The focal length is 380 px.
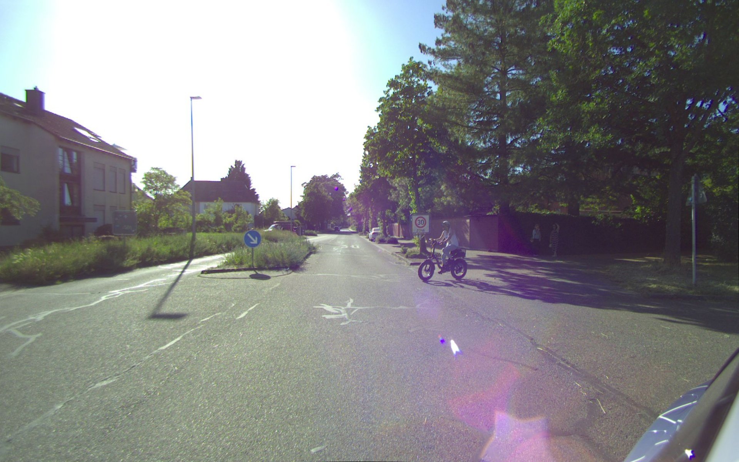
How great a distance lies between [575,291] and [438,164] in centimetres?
872

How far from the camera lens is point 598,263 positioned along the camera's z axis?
15.1m

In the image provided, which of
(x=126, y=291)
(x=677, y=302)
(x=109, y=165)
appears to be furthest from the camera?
(x=109, y=165)

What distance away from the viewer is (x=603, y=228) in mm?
23915

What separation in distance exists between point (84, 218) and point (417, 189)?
2036 cm

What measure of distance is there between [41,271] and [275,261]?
655cm

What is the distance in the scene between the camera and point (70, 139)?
22.8m

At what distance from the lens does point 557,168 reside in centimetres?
1724

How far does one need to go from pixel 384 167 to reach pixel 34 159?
20526 millimetres

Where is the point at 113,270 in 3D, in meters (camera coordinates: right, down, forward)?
(-8.55, 1.43, 13.02)

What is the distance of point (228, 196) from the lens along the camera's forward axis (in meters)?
77.7

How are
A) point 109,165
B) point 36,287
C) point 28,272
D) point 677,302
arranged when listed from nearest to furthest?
point 677,302
point 36,287
point 28,272
point 109,165

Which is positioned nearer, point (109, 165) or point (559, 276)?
point (559, 276)

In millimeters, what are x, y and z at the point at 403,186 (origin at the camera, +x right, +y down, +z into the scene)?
(2240, -2195, 21704)

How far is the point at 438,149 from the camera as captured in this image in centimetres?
1969

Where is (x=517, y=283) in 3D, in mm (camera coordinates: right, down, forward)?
(4274, 1524, 10661)

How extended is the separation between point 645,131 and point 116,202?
33.0 metres

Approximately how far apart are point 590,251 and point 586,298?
14233mm

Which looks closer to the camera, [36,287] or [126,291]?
[126,291]

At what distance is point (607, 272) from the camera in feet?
41.1

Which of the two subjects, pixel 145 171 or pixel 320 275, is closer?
pixel 320 275

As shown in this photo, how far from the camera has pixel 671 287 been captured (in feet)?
29.8

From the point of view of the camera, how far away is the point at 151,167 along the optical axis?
29.7 m
